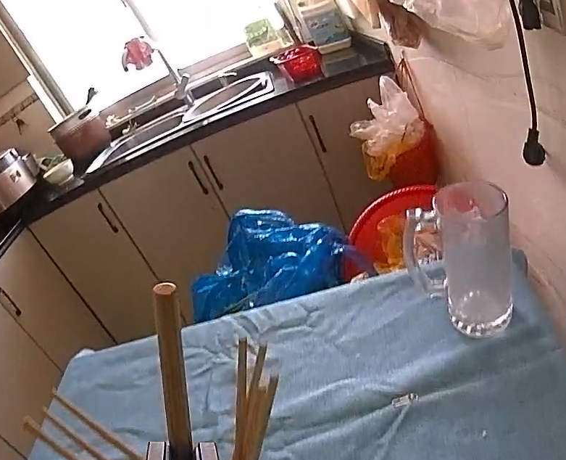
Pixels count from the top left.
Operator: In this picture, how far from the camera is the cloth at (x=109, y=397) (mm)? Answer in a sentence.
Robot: The z-distance from the camera to the cloth at (x=109, y=397) is 562 millimetres.
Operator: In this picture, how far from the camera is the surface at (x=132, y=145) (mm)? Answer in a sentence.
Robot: The z-distance from the camera to the surface at (x=132, y=145) is 1592 millimetres.
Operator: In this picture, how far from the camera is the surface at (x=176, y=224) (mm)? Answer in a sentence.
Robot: The z-distance from the camera to the surface at (x=176, y=224) is 1563 millimetres.
